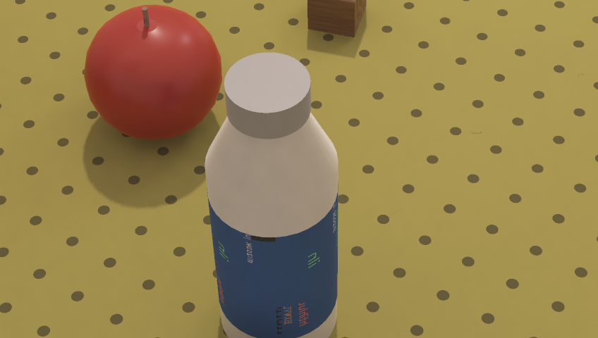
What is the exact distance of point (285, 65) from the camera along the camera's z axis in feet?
1.498

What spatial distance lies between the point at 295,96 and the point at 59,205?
0.189 m

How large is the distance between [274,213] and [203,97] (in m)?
0.141

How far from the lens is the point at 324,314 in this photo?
0.527 metres

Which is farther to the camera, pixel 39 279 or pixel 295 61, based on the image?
pixel 39 279

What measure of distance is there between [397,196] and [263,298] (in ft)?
0.375

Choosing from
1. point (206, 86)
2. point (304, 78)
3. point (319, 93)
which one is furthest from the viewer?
point (319, 93)

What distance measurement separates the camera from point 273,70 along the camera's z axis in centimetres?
45.5

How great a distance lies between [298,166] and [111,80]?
0.500 ft

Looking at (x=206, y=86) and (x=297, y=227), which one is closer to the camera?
(x=297, y=227)

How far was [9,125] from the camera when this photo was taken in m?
0.630

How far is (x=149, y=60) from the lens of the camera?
1.900ft

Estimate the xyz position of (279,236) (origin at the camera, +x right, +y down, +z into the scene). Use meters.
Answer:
(-0.007, 0.025, 0.476)

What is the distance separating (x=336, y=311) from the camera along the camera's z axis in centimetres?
54.4

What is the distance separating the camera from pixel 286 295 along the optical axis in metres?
0.503

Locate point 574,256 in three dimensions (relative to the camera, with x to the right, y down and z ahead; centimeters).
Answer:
(12.1, 3.8, 57.0)

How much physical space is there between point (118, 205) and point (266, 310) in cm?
11.6

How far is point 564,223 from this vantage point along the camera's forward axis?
1.912ft

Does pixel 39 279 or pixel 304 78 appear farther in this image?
pixel 39 279

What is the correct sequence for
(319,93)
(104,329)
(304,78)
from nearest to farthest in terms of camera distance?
(304,78) < (104,329) < (319,93)

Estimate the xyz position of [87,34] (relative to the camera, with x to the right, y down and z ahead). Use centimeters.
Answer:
(-10.9, -7.0, 67.2)

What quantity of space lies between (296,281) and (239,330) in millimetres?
45

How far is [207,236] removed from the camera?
58.1 cm
